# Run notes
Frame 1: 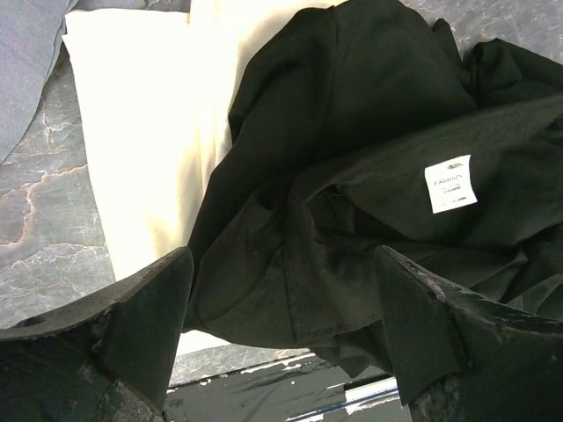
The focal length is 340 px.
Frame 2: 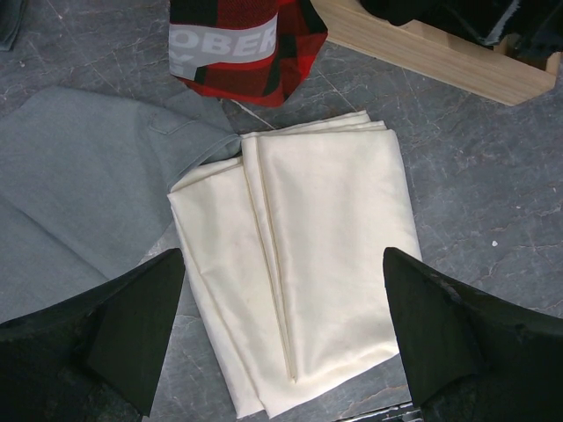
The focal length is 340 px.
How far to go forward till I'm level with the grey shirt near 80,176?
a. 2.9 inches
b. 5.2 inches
b
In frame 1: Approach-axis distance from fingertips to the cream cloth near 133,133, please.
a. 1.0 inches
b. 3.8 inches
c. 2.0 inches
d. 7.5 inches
b
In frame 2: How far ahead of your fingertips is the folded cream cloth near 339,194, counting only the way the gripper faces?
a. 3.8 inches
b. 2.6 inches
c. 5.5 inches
c
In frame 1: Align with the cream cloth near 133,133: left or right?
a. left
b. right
a
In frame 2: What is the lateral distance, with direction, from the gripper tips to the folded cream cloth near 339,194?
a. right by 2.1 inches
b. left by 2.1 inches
a
